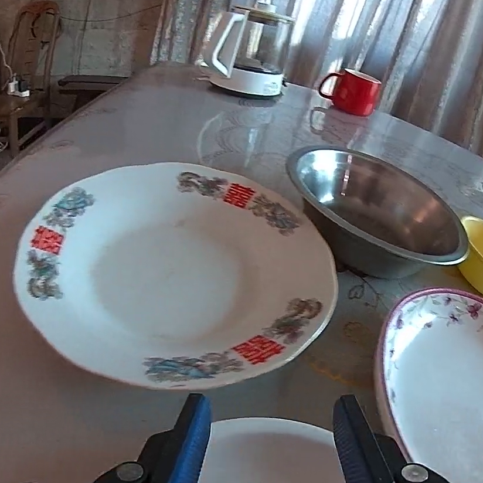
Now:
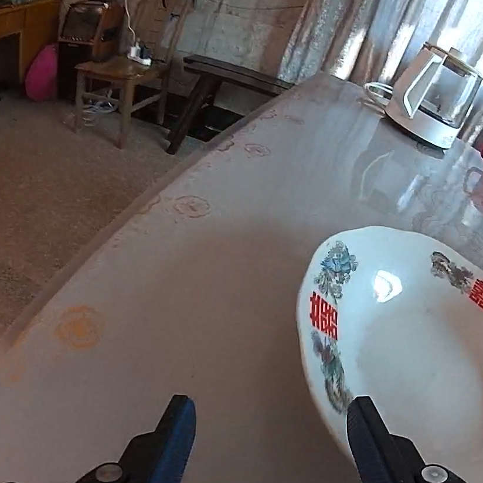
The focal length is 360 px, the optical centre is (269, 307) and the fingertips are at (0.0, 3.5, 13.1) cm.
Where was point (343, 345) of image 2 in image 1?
[67, 258]
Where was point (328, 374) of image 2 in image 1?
[36, 275]
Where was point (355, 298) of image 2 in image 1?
[90, 225]
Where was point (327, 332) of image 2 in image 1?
[48, 250]
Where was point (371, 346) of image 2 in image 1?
[107, 259]
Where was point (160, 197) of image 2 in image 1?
out of view
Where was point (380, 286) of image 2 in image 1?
[121, 212]
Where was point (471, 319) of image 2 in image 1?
[228, 219]
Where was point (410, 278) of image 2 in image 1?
[155, 200]
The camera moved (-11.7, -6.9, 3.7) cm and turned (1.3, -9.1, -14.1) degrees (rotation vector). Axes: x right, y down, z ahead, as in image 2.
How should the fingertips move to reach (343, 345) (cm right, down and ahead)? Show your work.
Match in image 1: (67, 258)
Lens distortion: too large to triangulate
Depth ≈ 17.7 cm
Right of the camera = (x − centre x) × depth / focal length = (343 − 269) × 17.7 / 360 = 3.6 cm
Down from the camera = (y − centre y) × depth / focal length = (345 − 307) × 17.7 / 360 = 1.9 cm
From the fingertips = (right, down, depth) − fingertips = (3.6, 1.9, 17.7) − (0.0, 3.5, 13.1) = (3.6, -1.6, 4.6) cm
Between the fingers? no
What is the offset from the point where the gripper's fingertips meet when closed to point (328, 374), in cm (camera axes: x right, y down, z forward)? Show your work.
Match in image 1: (36, 275)
Lens distortion: too large to triangulate
Depth ≈ 14.6 cm
Right of the camera = (x − centre x) × depth / focal length = (328 − 269) × 14.6 / 360 = 2.4 cm
Down from the camera = (y − centre y) × depth / focal length = (374 − 307) × 14.6 / 360 = 2.7 cm
From the fingertips = (right, down, depth) − fingertips = (2.4, 2.7, 14.6) − (0.0, 3.5, 13.1) = (2.4, -0.8, 1.5) cm
Between the fingers? no
